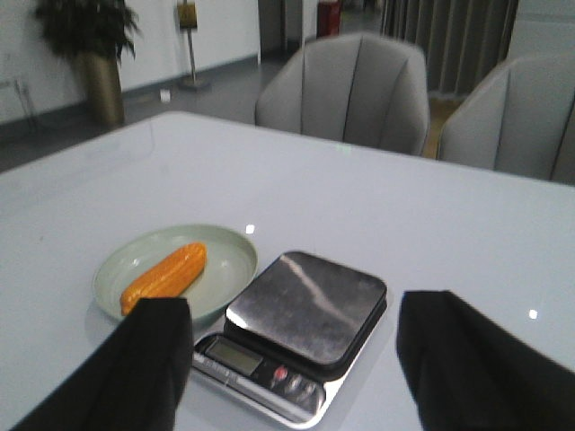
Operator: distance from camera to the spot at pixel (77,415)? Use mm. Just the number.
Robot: 74
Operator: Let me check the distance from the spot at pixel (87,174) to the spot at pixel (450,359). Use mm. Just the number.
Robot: 886
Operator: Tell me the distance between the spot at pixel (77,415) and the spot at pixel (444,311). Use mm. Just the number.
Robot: 81
